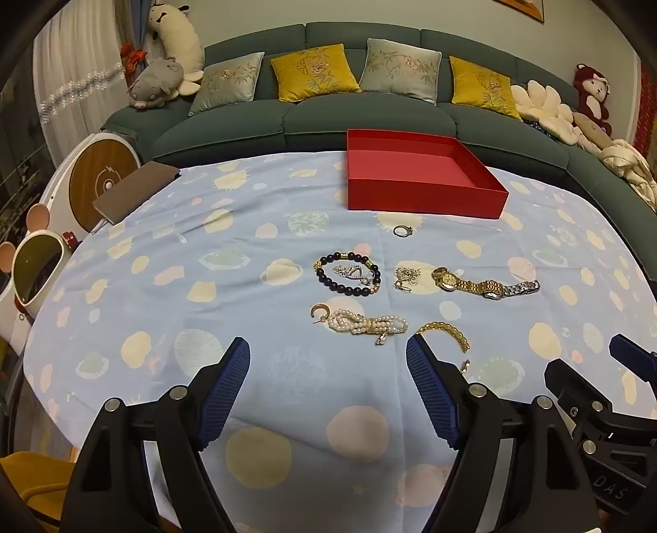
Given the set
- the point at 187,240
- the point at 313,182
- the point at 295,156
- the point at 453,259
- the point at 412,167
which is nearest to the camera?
the point at 453,259

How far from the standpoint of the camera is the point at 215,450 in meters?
0.147

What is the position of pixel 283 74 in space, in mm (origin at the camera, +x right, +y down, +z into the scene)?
(-247, -1062, 1013)

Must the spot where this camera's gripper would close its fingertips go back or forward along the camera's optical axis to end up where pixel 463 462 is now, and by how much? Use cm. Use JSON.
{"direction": "back", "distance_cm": 8.6}

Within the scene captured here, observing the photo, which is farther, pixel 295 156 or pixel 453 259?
pixel 295 156

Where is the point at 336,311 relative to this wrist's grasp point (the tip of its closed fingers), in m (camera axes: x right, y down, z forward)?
(0.006, -0.002, 0.098)

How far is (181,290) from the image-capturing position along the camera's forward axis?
9.88 inches

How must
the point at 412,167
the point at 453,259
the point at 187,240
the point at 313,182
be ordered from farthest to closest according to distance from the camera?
the point at 412,167 → the point at 313,182 → the point at 187,240 → the point at 453,259

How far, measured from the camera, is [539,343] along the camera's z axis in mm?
187

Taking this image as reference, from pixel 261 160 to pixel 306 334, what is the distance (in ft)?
1.307

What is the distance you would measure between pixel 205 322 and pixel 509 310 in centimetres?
30.6

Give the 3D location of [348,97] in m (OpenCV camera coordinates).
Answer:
(0.084, -0.816, 0.957)

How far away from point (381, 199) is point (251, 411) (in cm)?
28.4

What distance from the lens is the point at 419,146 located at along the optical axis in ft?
1.529

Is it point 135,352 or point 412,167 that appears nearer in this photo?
point 135,352

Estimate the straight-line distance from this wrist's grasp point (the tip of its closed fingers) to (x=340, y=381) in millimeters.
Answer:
76

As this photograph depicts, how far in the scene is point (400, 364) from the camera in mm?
194

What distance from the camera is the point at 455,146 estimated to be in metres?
0.446

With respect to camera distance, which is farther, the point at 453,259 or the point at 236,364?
the point at 453,259

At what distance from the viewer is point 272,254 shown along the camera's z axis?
286mm

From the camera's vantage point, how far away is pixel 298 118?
0.867 meters

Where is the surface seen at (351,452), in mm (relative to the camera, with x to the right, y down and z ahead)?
(15, 126, 149)

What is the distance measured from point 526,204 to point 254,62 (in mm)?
1473

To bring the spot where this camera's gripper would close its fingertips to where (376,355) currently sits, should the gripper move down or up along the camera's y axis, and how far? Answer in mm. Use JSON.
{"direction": "down", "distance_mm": 32}

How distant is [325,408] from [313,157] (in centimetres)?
44.5

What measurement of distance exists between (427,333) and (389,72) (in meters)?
1.345

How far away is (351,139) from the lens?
0.470 metres
